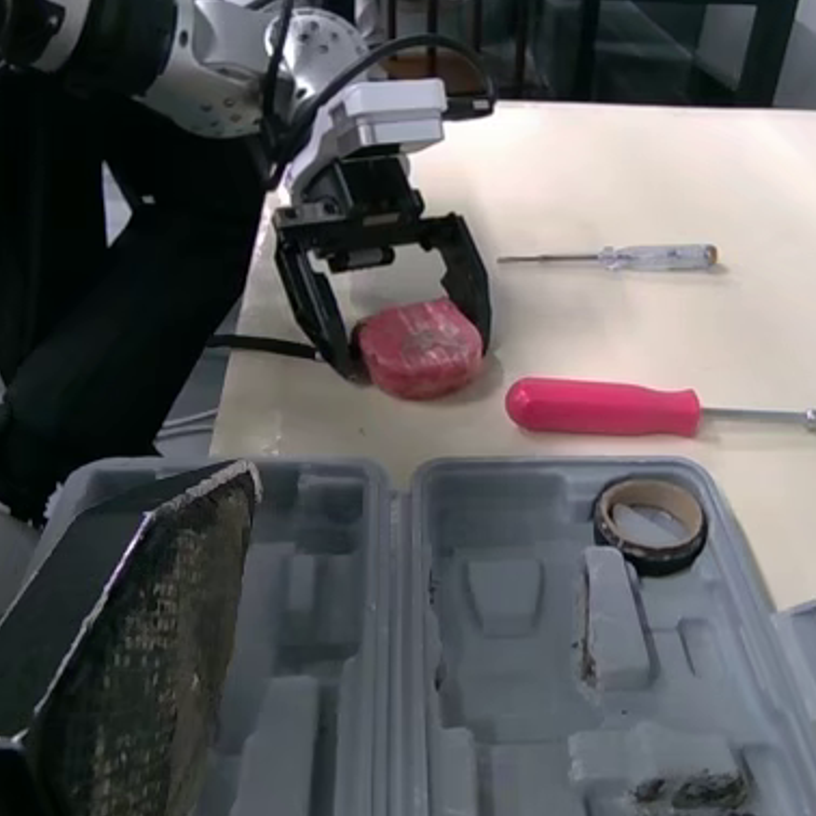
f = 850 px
Q1. Moving the tool case at x=497, y=739 toward the tape roll: is that a move to the left or to the right in this view?
A1. right

Q2. Is the tape roll too wide to fit in the gripper, which opens to 30 mm?
A2. yes

Q3. Answer down or up: on screen, which way is the tool case at x=497, y=739 from the tape roll?
A3. down

